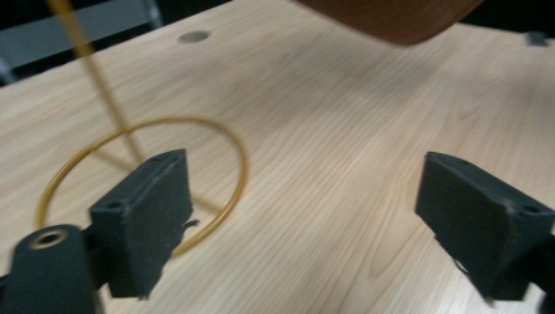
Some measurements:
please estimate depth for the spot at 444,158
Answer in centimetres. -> around 8.6 cm
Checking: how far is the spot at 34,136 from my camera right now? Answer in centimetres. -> around 28.4 cm
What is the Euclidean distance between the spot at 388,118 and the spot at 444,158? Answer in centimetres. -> around 19.7 cm
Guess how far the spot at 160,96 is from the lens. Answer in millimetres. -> around 326 mm
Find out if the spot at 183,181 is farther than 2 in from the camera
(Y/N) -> Y
